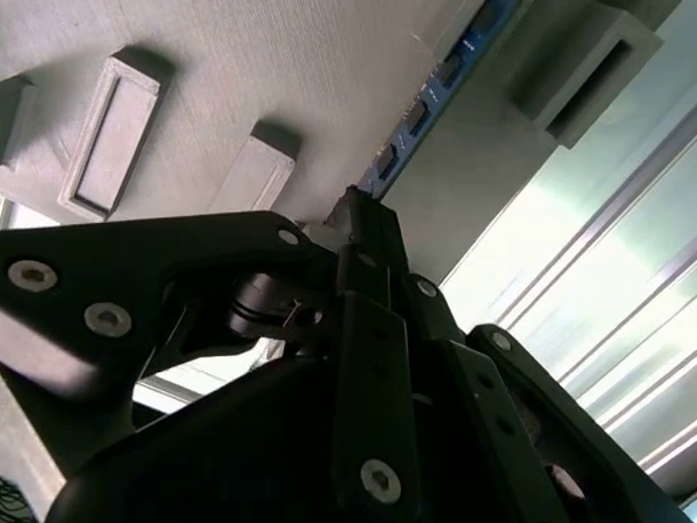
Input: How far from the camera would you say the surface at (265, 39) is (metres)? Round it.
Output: Roughly 0.16 m
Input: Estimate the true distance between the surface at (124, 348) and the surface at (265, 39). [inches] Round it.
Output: Roughly 5 in
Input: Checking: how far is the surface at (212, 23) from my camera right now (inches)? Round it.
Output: Roughly 6 in
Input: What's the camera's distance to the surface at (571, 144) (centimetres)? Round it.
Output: Roughly 15 cm
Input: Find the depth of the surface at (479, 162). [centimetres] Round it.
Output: Roughly 18 cm
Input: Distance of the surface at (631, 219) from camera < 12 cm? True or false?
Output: False
